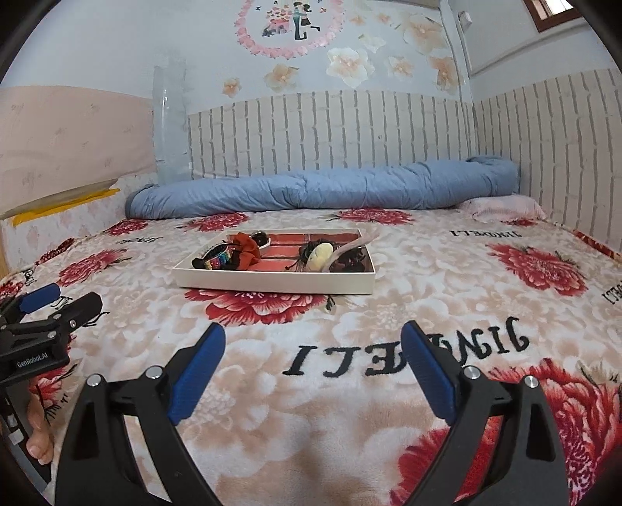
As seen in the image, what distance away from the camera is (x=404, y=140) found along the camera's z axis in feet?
3.920

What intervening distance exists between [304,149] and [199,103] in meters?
0.786

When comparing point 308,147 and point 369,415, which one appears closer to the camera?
point 369,415

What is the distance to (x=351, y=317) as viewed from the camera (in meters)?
0.292

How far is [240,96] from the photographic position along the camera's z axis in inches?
46.28

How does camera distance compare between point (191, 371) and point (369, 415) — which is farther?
point (369, 415)

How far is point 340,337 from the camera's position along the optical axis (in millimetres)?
256

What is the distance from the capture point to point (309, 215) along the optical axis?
848mm

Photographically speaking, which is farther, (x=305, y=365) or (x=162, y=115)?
(x=162, y=115)

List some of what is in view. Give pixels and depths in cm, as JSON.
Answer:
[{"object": "pink strip", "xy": [356, 244], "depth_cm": 37.4}, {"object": "red scrunchie", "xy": [248, 244], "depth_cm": 44.3}]

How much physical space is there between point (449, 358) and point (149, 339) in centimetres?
31.5

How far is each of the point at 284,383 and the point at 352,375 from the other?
0.061 meters

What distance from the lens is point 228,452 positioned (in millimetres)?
116

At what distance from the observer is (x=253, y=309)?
0.311 m

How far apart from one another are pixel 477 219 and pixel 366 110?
87.0 centimetres

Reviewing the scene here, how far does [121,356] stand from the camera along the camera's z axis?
0.201 meters

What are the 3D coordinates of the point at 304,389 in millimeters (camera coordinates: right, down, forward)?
(-7, 116, 185)

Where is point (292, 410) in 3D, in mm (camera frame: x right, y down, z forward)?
(-15, 123, 162)
